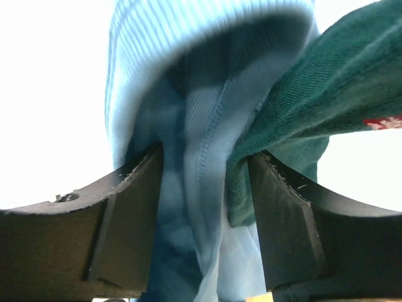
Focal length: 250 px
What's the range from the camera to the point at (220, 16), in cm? 8.9 cm
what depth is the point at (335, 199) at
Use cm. 7.0 cm
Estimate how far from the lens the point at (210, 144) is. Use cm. 11.8 cm
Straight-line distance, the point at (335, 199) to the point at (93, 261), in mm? 72 mm
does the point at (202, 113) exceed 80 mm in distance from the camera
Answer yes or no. yes
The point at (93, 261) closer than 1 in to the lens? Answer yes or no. no
